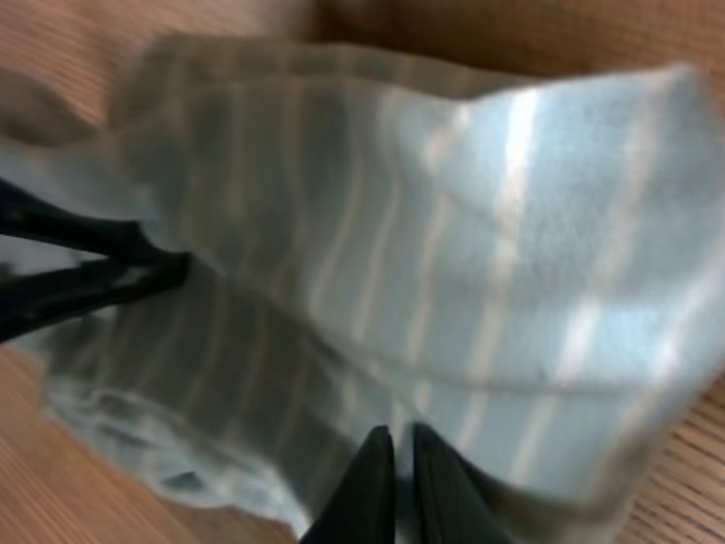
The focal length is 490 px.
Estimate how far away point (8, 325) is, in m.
0.099
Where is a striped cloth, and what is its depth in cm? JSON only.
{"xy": [491, 244], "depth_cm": 8.4}
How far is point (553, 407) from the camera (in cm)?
8.5
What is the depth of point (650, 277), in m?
0.075
